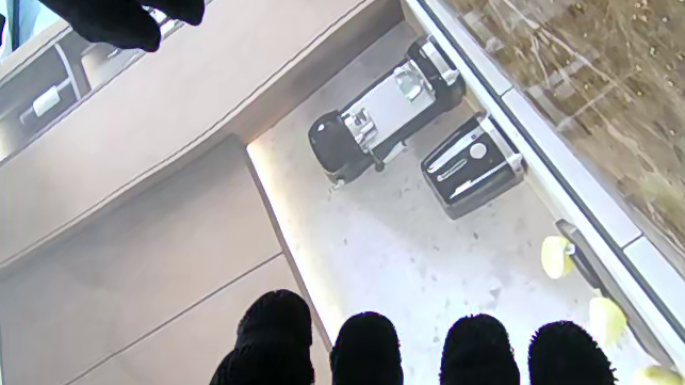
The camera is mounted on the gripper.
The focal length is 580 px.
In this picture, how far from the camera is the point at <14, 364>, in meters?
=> Estimated at 0.882m.
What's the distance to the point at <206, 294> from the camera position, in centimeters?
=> That's 80.0cm.
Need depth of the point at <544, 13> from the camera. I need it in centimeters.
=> 37.6cm, roughly.
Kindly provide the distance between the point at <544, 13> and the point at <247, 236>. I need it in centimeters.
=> The distance is about 54.3cm.
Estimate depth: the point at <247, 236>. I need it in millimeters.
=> That's 817mm.
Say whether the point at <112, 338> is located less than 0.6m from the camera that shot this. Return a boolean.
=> False
